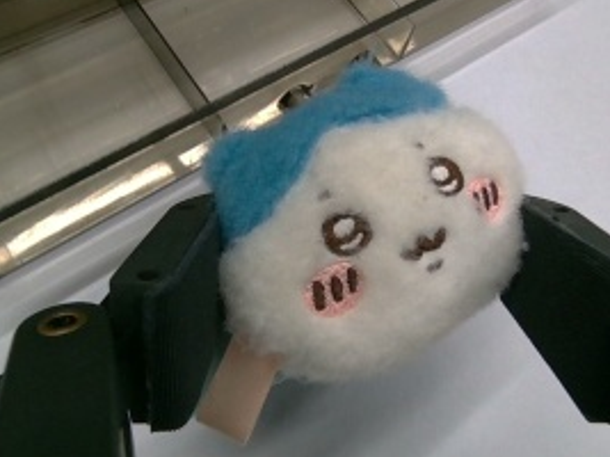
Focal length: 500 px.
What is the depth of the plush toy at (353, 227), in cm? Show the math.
Real span ≈ 5.8 cm
Endpoints: (225, 297), (506, 144)
Apparent span = √((506 - 225)² + (297 - 144)²) = 320 px
Distance from the camera = focal length · real span / apparent span = 500 · 5.8 / 320 = 9.1 cm
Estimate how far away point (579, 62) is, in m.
0.189
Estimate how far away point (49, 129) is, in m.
0.149
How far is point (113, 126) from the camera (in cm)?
15.2
